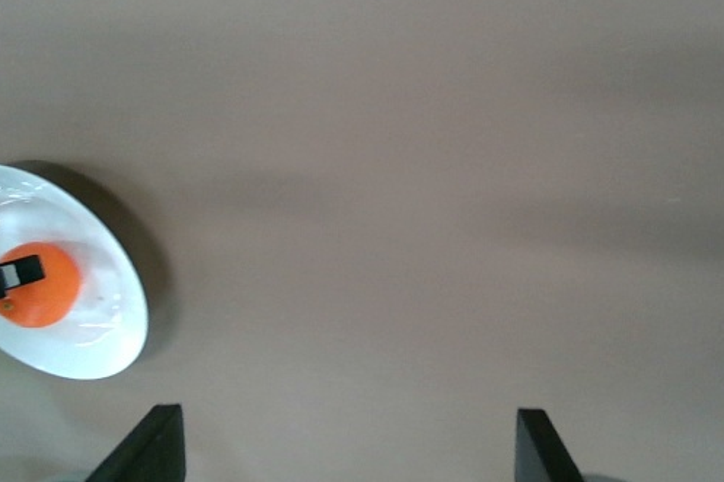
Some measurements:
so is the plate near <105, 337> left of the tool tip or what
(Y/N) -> Y.
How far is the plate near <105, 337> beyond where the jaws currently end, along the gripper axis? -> 0.356 m.
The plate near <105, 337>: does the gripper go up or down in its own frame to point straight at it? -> Down.
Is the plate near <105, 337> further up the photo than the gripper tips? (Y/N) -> Y.
